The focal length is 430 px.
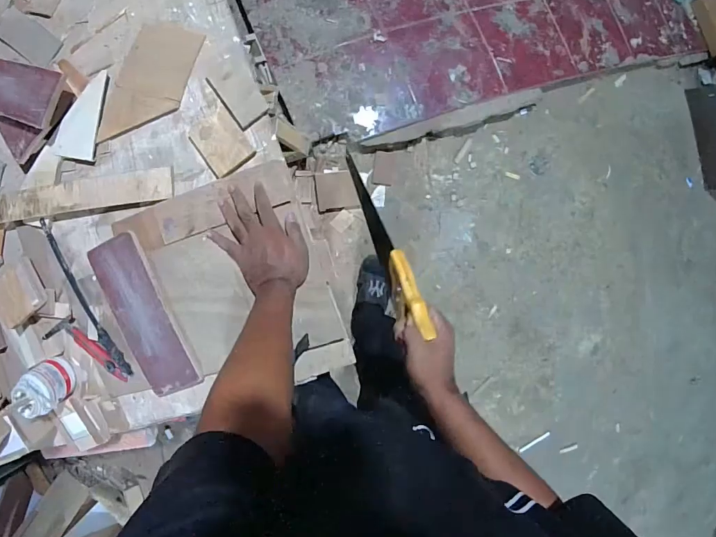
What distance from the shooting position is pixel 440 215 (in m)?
1.39

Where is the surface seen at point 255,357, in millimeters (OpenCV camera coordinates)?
(-107, 93, 432)

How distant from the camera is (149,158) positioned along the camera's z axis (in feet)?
2.04

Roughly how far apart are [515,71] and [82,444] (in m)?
1.53

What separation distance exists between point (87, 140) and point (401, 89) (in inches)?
35.71

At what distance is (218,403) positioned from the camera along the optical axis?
357 mm

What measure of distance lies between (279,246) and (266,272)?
1.75 inches

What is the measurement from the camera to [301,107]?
120.1 centimetres

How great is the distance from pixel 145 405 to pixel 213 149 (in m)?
0.48

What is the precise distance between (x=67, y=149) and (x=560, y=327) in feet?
5.39

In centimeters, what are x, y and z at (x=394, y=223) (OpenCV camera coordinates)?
(11.9, -14.6, 138.9)

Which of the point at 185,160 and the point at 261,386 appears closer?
the point at 261,386

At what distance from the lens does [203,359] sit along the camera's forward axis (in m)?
0.65

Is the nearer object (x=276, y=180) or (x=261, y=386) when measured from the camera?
(x=261, y=386)

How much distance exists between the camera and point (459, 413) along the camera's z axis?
503 millimetres

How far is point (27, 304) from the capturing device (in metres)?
0.57

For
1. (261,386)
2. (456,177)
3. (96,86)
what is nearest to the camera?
(261,386)

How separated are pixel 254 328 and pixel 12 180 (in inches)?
23.31

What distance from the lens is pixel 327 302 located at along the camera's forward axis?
0.68 m

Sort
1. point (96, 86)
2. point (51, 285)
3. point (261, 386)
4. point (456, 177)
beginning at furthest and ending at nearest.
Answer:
1. point (456, 177)
2. point (51, 285)
3. point (96, 86)
4. point (261, 386)

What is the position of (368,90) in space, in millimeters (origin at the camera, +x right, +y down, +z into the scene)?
(37, -525, 1189)

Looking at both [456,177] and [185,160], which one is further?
[456,177]

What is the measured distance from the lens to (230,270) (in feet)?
2.09
